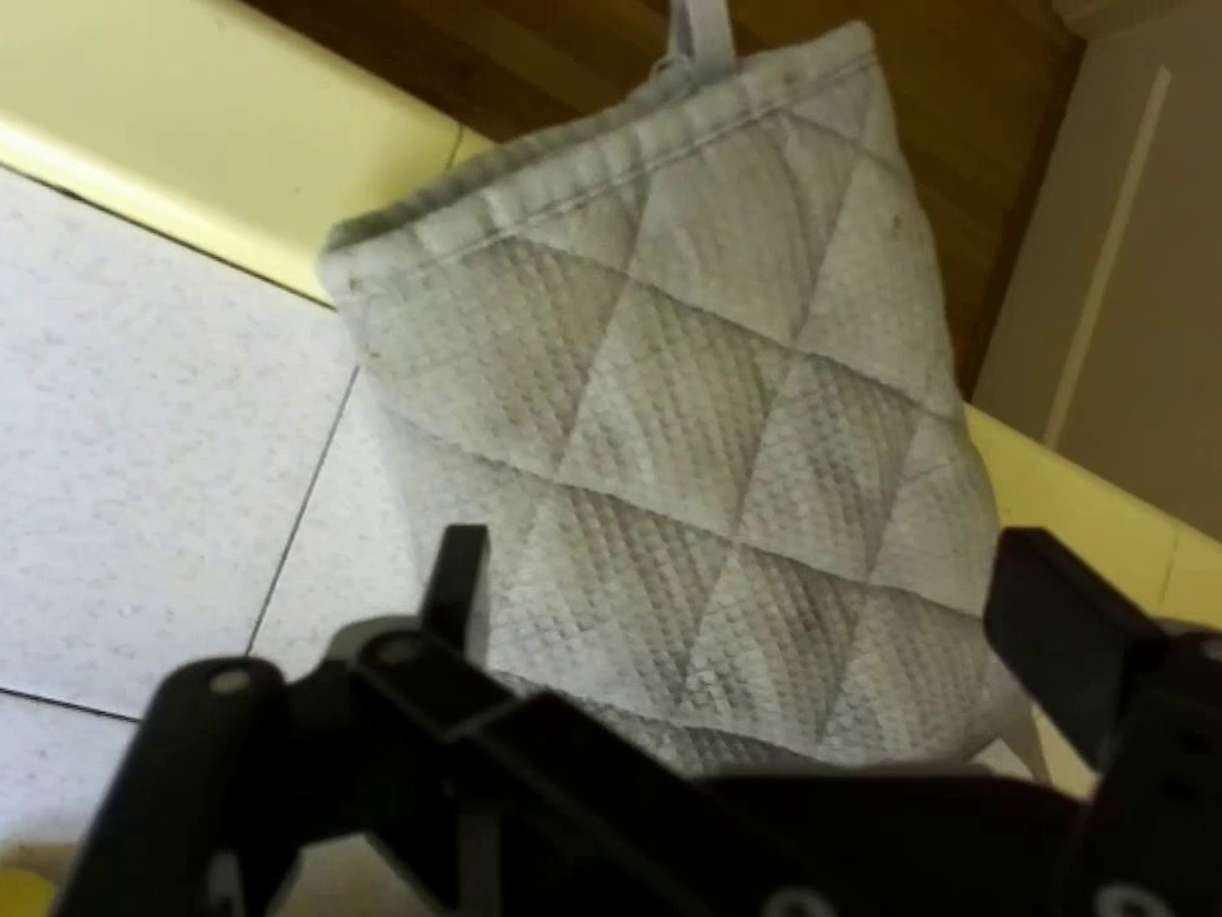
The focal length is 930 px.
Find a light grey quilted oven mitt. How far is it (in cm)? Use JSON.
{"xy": [681, 383], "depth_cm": 21.1}
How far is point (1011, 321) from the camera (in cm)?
125.7
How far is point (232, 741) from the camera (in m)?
0.096
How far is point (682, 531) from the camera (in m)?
0.220
